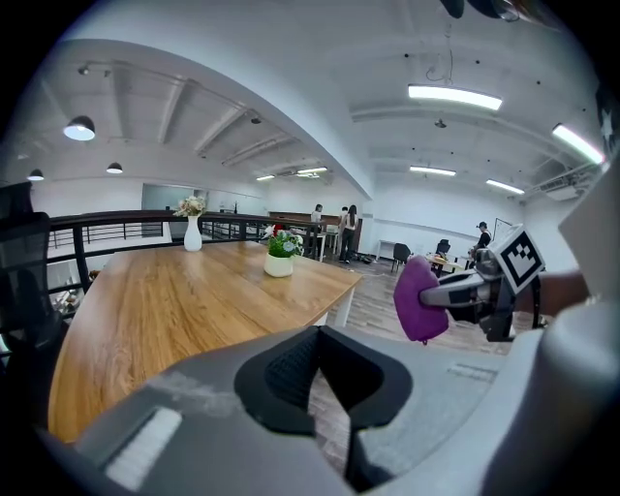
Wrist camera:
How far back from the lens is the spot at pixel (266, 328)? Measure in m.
~0.278 m

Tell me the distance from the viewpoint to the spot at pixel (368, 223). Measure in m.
~4.832 m

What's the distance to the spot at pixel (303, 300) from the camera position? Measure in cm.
~41.7 cm

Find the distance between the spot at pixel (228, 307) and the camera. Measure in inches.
~12.4 in

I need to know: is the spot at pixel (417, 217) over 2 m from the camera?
yes

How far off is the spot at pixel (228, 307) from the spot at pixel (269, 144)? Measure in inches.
~195.9 in

